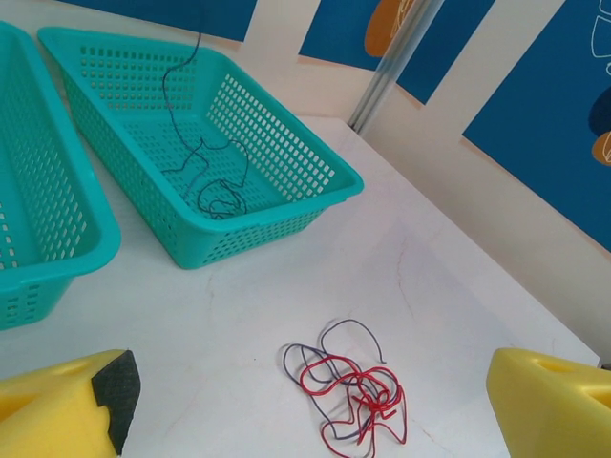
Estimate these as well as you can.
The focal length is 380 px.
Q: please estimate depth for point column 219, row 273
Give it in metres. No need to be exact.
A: 0.41m.
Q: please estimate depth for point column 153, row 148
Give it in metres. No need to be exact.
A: 0.51m.
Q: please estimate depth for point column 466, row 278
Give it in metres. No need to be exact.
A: 0.62m.
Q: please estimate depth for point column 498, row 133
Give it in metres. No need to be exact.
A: 0.74m.
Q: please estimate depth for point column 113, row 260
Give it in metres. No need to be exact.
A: 0.36m.
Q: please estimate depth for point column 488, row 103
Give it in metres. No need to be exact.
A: 0.75m.
